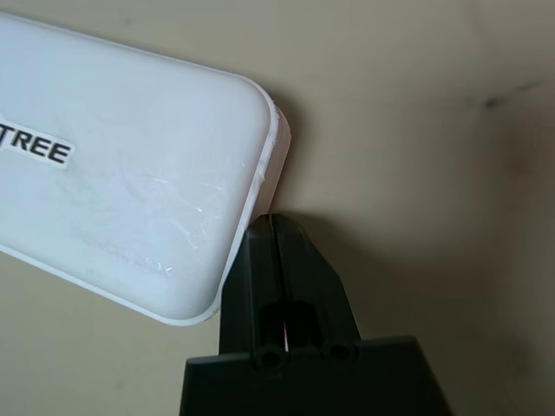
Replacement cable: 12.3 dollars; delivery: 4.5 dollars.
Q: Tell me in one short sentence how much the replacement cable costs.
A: The replacement cable costs 12.3 dollars.
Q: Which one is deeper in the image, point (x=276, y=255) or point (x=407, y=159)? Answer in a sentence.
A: Measured from the camera, the farther of point (x=407, y=159) and point (x=276, y=255) is point (x=407, y=159).
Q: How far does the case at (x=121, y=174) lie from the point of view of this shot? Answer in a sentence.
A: The range from the camera to the case at (x=121, y=174) is 120 mm.
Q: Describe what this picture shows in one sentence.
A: A black gripper is next to the end of a white, rounded object with dark lettering, which lies on a plain beige surface.
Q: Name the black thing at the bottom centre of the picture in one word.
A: Gripper
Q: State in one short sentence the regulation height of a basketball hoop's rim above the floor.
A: A regulation basketball rim is 10 feet (about 3.05 metres) above the floor.
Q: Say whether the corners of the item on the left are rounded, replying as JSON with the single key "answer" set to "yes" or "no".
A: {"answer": "yes"}
